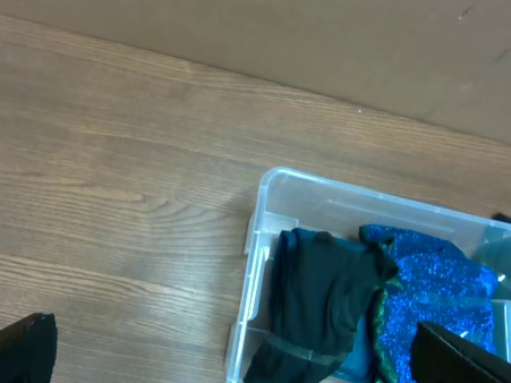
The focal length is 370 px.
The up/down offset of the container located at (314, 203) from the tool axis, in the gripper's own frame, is 5.7 in down.
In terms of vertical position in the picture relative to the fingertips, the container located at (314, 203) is further up.
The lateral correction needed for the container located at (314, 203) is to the right.
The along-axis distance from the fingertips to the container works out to 15.0 in.
